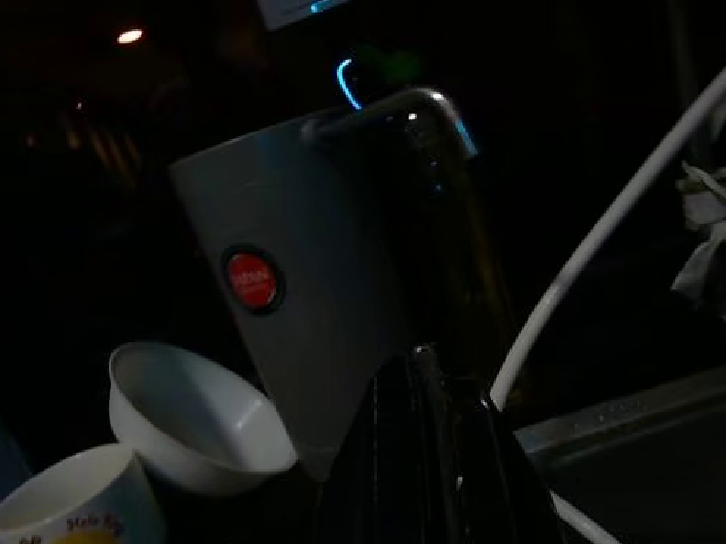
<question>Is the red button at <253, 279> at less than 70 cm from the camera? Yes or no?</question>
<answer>yes</answer>
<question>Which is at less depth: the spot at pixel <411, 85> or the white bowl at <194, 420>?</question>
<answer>the spot at pixel <411, 85></answer>
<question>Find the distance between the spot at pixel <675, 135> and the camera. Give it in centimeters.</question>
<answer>about 32.2 cm</answer>
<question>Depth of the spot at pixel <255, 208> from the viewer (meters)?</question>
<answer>about 0.345 m</answer>
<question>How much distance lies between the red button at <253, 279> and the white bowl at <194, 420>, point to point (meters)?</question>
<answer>about 0.169 m</answer>
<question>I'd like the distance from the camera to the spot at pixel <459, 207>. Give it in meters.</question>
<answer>about 0.399 m</answer>
